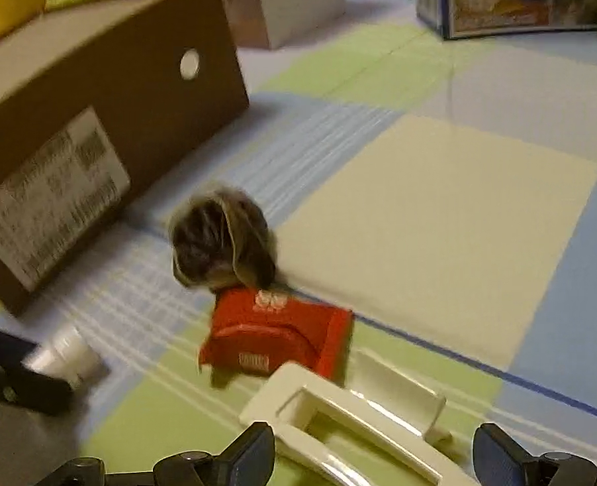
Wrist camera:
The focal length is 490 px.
checking depth order, the table at pixel x=441, y=200 or the spot at x=561, y=446 nearer the camera?
=> The spot at x=561, y=446.
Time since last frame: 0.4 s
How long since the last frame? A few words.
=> 0.4 s
Estimate the true distance between the spot at x=372, y=347 and the spot at x=96, y=364. Answer in centimetres.
=> 14 cm.
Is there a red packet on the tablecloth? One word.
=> Yes
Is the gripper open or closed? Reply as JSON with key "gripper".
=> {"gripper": "open"}
Let me check the distance from the table at pixel x=441, y=200 to the spot at x=543, y=180. Answer in centimetres.
=> 7 cm.
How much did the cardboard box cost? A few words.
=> Can't tell from the photo.
